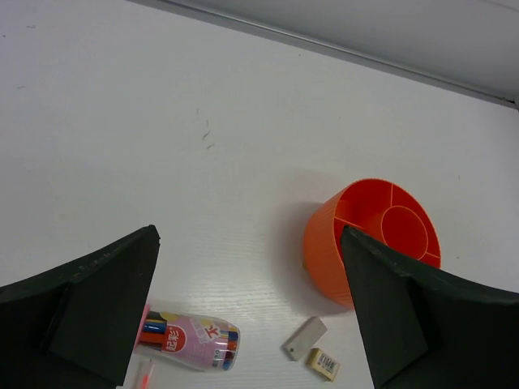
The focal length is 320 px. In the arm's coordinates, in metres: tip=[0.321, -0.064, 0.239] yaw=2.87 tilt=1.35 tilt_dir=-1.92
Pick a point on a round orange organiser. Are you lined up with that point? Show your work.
Round orange organiser: at (374, 206)
Spot straight below the gripper: (181, 302)
Error right in the image ≈ 0.218 m
Error up in the image ≈ 0.117 m
Image right, in the arm's axes = (cos(yaw), sin(yaw)) = (cos(2.87), sin(2.87)) = (-0.963, 0.268)
Image up, in the arm's axes = (-sin(yaw), cos(yaw)) = (-0.268, -0.963)
Move = error right × image right + error up × image up = 0.218 × (-0.963, 0.268) + 0.117 × (-0.268, -0.963) = (-0.241, -0.054) m
Goal = tip + move = (0.321, -0.064) + (-0.241, -0.054) = (0.080, -0.118) m
Length of the move = √((-0.241)² + (-0.054)²) = 0.247 m
Lined up (within 0.02 m)? 0.247 ≥ 0.02, so no
